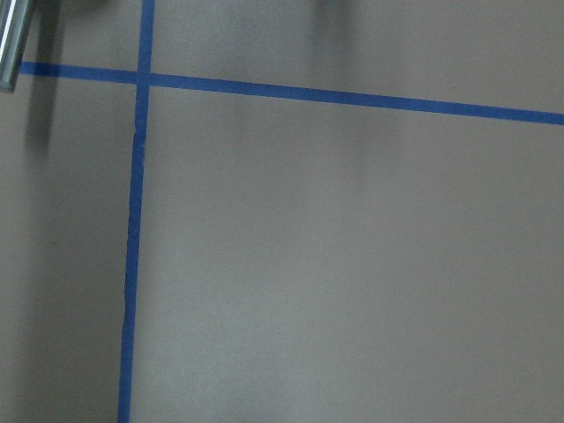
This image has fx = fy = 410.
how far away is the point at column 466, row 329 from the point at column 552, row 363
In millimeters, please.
distance from the point at column 552, row 363 to the point at column 466, row 329 is roughly 93 mm
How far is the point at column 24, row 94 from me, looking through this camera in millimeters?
From the lens, the point at column 24, row 94 is about 321 mm away.
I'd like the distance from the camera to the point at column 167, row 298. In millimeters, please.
The point at column 167, row 298 lies at roughly 340 mm from the camera.
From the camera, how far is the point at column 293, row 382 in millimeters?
From the look of it, the point at column 293, row 382 is 355 mm from the camera.
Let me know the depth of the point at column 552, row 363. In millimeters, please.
The camera sees the point at column 552, row 363 at a depth of 379 mm.
